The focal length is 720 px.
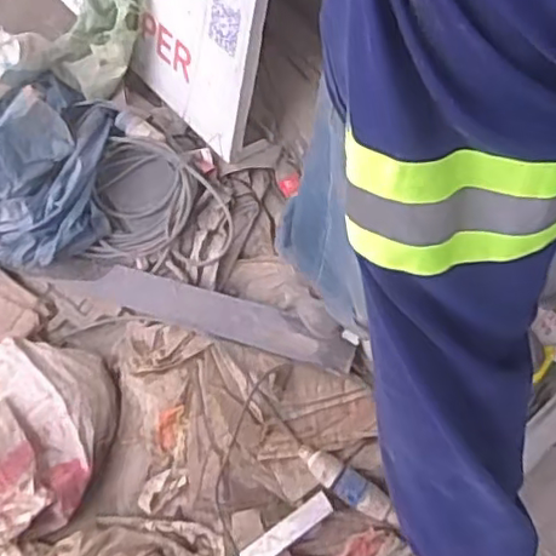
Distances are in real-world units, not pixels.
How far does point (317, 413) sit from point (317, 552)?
0.230 m

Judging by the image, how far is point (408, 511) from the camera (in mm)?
441

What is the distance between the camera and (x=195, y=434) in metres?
1.427

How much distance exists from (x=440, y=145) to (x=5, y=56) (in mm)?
1634

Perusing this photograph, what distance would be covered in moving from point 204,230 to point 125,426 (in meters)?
0.428

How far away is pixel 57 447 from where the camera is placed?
1.510 meters

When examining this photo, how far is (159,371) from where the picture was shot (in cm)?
151.7

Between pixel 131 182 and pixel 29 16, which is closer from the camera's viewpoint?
pixel 131 182

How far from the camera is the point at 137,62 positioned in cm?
172.9

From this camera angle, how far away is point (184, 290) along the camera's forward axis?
1561 mm

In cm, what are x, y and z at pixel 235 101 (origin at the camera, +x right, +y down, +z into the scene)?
(-9.0, -38.2, 150.7)

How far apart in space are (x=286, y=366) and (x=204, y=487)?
0.251 m

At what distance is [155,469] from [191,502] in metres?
0.104

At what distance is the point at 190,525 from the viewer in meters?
1.377

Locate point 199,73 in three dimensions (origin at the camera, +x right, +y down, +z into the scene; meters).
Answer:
(-0.176, -0.463, 1.579)

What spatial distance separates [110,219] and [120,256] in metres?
0.081

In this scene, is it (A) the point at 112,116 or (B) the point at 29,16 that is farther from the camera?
(B) the point at 29,16

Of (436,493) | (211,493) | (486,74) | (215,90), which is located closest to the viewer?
(486,74)

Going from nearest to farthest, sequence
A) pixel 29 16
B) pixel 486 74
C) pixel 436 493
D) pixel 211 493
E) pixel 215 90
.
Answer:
1. pixel 486 74
2. pixel 436 493
3. pixel 211 493
4. pixel 215 90
5. pixel 29 16

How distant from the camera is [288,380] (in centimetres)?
139.9

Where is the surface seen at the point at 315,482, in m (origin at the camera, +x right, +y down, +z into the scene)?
(0.073, 0.350, 1.345)

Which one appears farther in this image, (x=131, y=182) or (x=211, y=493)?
(x=131, y=182)

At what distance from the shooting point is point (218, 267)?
160.7cm
